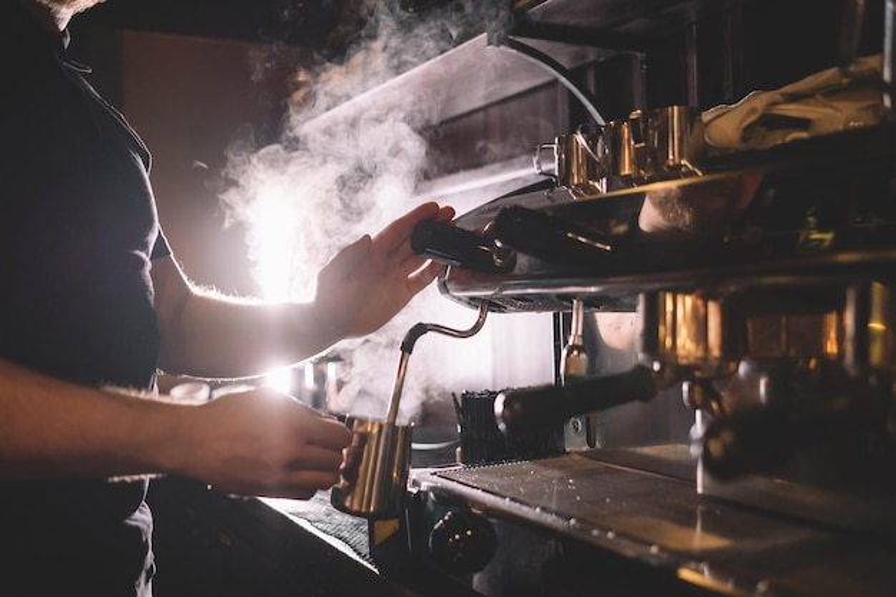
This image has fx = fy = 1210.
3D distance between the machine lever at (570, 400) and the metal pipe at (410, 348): 9 in
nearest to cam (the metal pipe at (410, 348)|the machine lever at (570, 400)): the machine lever
